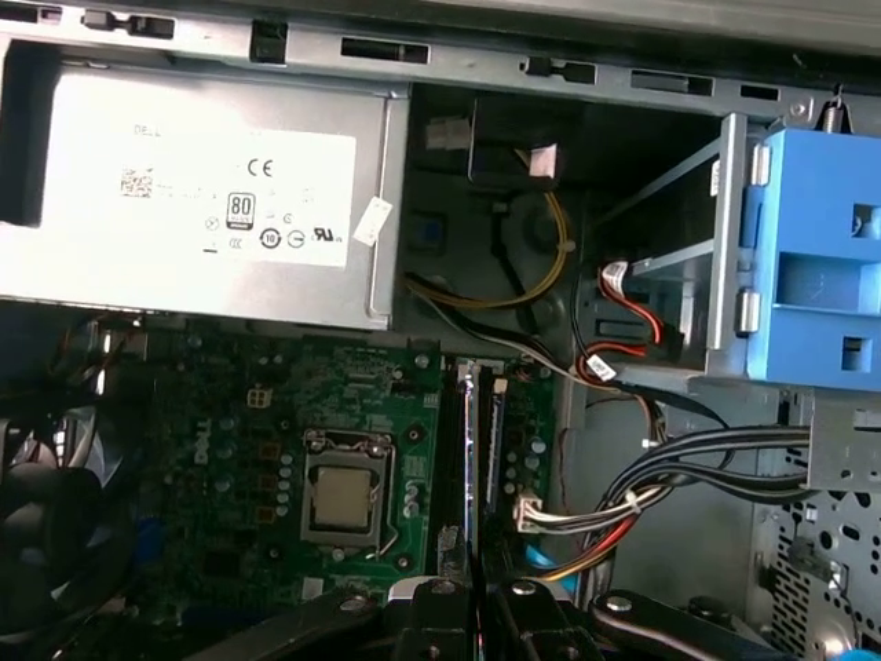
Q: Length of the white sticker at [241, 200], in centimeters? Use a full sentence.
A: The actual length of the white sticker at [241, 200] is close to 7.9 centimeters.
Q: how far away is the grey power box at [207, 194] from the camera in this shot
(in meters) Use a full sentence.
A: The depth of the grey power box at [207, 194] is 0.176 meters.
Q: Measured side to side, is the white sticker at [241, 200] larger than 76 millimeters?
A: Nope
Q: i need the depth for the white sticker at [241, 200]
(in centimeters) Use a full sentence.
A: Measured from the camera, the white sticker at [241, 200] is 17.7 centimeters away.
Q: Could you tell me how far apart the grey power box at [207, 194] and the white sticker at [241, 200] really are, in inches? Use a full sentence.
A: The white sticker at [241, 200] lies at a distance from the grey power box at [207, 194] of about 0.4 inches.
